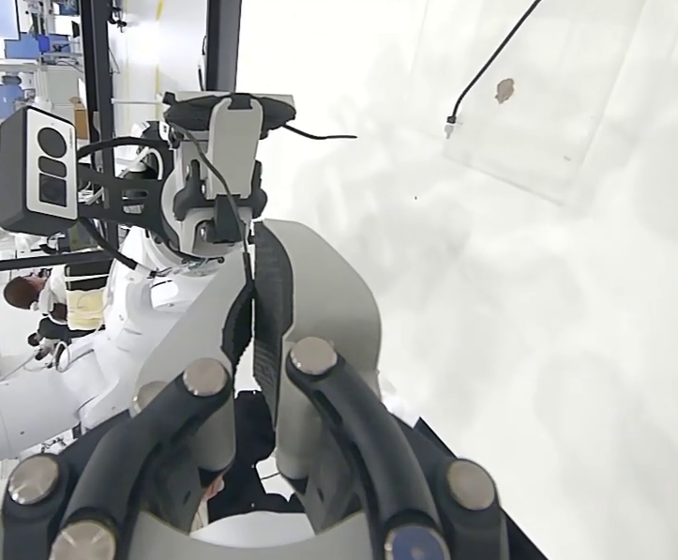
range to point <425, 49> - 31 centimetres
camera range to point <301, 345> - 8 centimetres
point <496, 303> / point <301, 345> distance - 24 centimetres
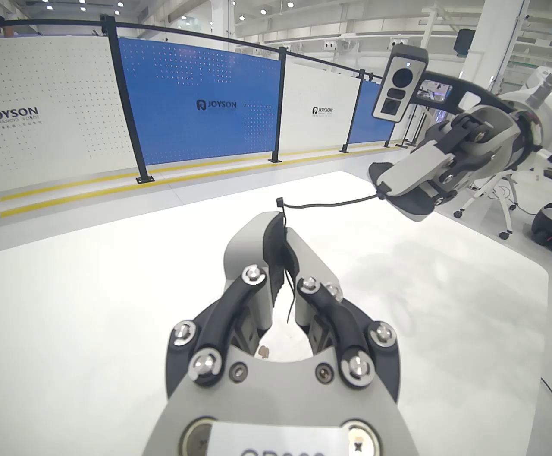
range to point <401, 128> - 363 centimetres
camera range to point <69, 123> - 130 centimetres
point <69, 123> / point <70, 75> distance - 30 centimetres
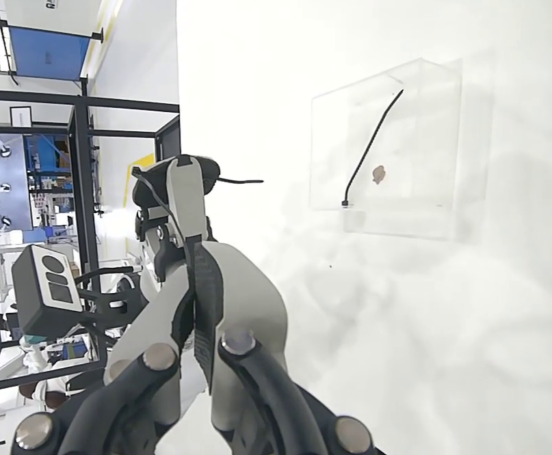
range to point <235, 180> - 48 centimetres
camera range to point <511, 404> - 22 centimetres
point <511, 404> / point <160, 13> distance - 279 centimetres
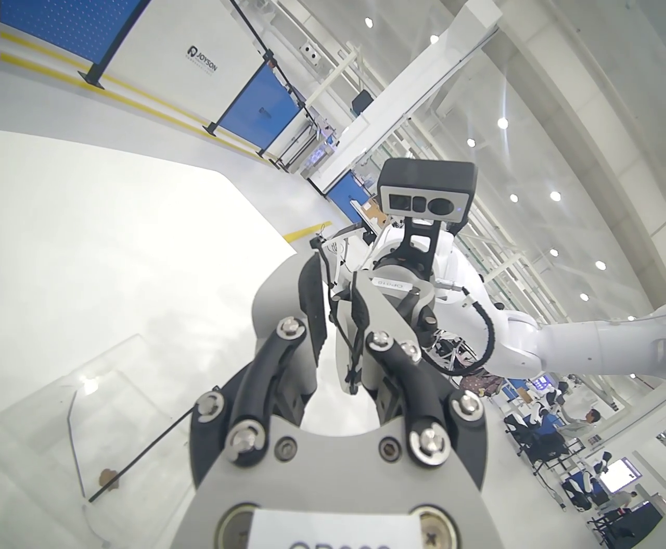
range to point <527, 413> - 397 centimetres
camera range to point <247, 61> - 234 centimetres
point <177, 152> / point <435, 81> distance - 341 centimetres
